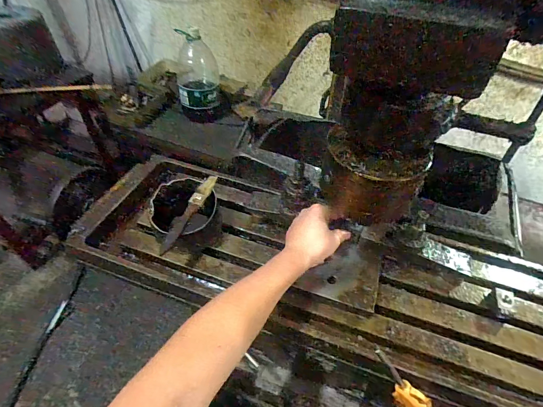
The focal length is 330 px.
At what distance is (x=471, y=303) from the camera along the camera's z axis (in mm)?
473

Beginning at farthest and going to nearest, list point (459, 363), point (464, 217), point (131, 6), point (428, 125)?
1. point (131, 6)
2. point (464, 217)
3. point (459, 363)
4. point (428, 125)

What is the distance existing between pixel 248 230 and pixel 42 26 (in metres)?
1.43

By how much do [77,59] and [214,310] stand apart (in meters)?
2.04

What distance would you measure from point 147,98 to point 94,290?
1.39 metres

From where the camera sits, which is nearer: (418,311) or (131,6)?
(418,311)

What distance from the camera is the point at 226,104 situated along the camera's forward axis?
1.52 meters

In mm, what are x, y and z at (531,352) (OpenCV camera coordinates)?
(346, 198, 423)

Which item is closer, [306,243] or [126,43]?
[306,243]

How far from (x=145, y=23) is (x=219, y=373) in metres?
2.29

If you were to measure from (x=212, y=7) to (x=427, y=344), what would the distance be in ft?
6.03

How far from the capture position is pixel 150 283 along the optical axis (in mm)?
569

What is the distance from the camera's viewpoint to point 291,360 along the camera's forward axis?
56.7cm

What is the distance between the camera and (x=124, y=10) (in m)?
1.98

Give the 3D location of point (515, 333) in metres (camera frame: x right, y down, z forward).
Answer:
(0.339, 0.181, 0.444)

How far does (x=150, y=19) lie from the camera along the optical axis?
2.06 meters

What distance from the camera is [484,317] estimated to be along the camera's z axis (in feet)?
1.51

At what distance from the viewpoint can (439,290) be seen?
48.4 cm

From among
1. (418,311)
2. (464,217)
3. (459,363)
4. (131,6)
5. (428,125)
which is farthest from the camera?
(131,6)

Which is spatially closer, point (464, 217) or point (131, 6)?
point (464, 217)

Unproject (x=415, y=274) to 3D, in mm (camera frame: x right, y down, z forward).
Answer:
(222, 109, 497)

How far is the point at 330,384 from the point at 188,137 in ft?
5.06

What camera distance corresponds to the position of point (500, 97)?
4.292 feet
